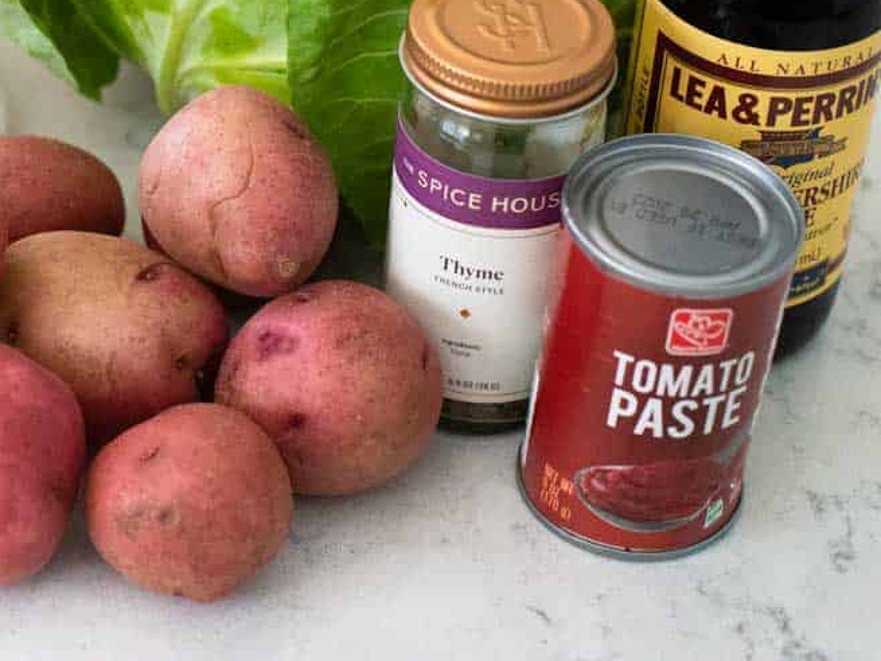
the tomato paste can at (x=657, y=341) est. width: 5 cm
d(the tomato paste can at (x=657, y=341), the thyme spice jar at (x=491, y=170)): 6 cm
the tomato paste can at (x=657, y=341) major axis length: 9 cm
